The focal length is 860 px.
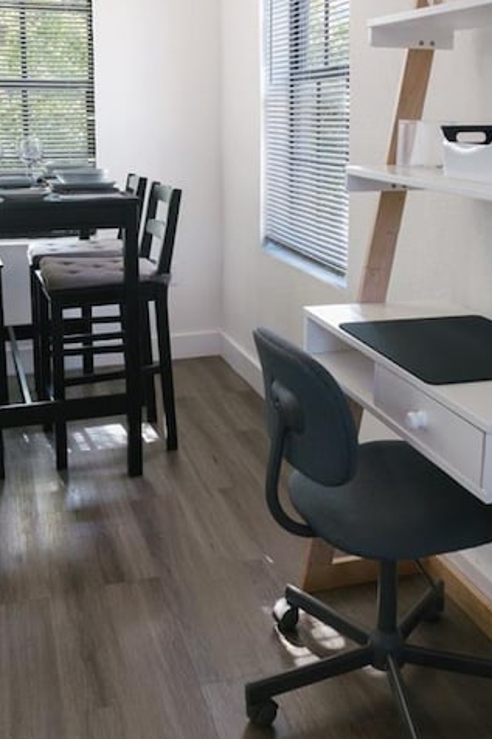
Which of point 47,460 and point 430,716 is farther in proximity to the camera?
point 47,460

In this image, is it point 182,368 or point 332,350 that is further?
point 182,368

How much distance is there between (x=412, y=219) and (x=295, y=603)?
1150 millimetres

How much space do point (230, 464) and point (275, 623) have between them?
3.67 feet

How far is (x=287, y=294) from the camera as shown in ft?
12.7

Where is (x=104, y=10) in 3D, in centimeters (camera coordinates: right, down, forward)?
(-75, -190, 433)

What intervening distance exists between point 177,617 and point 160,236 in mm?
1627

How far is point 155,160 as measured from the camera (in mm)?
4608

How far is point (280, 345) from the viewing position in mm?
1830

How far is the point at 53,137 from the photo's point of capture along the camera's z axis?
445 centimetres

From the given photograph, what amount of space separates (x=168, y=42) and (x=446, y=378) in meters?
3.34

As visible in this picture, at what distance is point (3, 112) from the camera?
4352 millimetres

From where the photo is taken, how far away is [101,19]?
14.2ft

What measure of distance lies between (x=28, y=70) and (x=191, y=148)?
952mm

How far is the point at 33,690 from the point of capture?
2198 mm

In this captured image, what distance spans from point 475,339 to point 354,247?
3.78 ft

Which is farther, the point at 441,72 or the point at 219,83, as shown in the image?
the point at 219,83

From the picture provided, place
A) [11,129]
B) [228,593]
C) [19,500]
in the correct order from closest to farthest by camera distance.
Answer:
[228,593]
[19,500]
[11,129]

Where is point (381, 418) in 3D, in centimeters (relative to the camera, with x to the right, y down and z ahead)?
(31, 11, 199)

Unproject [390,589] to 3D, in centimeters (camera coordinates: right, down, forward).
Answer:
(33, 49, 206)

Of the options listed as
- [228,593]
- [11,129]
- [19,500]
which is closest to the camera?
[228,593]

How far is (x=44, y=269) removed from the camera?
3480 mm

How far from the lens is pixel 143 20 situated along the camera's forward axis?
14.4ft
